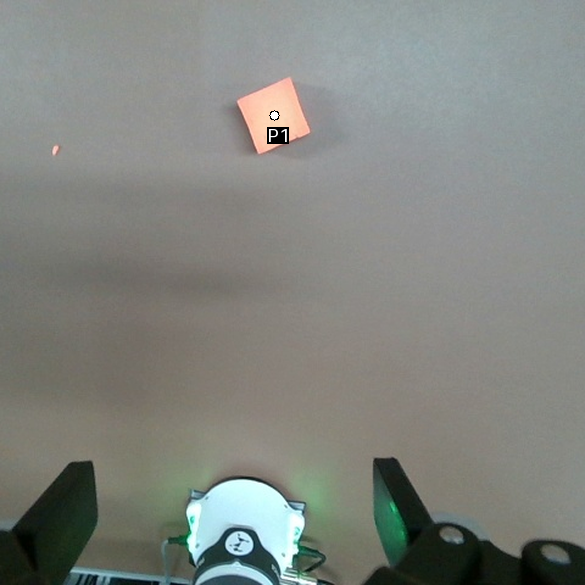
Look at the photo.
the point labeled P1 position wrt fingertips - Right 2 cm / up 21 cm / forward 37 cm.
